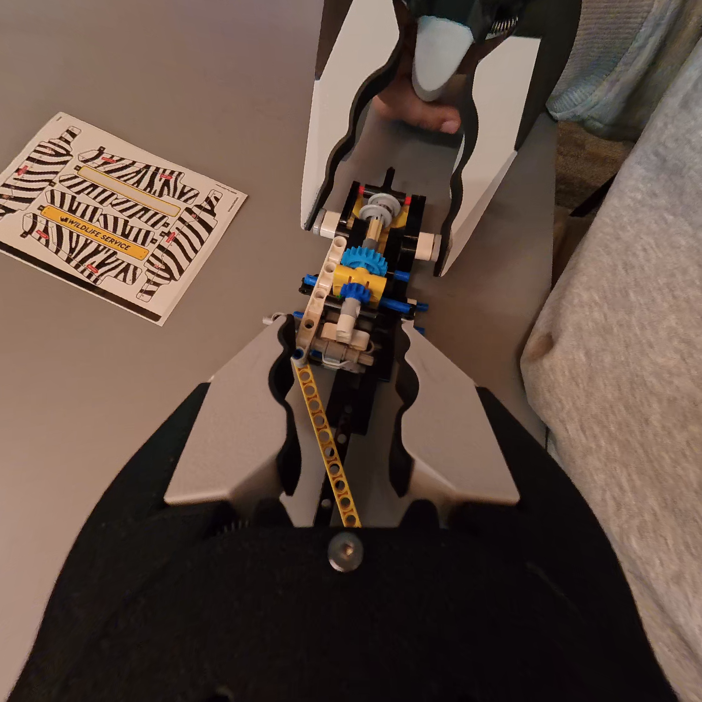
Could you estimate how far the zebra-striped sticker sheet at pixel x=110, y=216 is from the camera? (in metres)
0.191 metres.
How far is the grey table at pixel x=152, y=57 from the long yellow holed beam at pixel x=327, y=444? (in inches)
12.5 inches.
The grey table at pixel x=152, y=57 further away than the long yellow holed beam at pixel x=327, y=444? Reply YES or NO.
YES.
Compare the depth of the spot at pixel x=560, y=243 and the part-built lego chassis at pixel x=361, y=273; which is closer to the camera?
The part-built lego chassis at pixel x=361, y=273.
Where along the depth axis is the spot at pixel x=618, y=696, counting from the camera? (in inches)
1.5 inches.
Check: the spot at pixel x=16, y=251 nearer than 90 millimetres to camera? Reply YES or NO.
NO.
